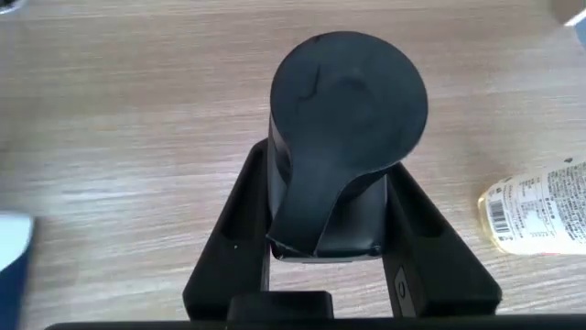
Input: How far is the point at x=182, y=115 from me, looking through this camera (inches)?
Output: 10.1 in
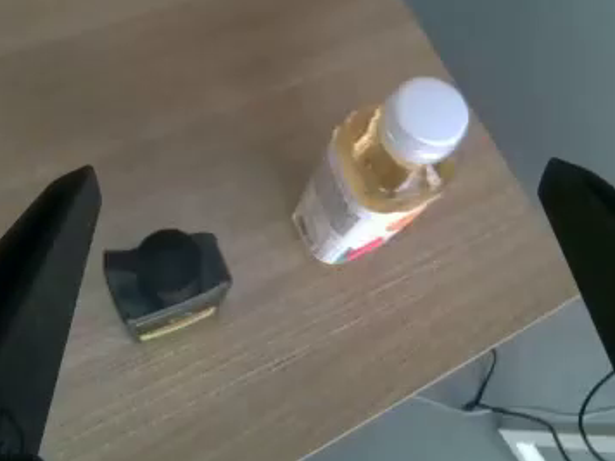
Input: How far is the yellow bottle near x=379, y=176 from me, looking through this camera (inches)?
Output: 12.1 in
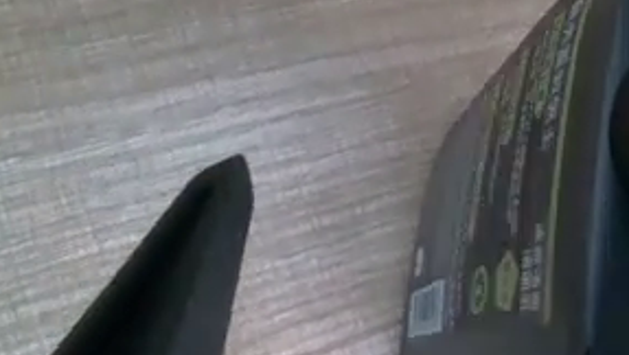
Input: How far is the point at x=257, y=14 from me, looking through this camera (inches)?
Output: 7.7 in
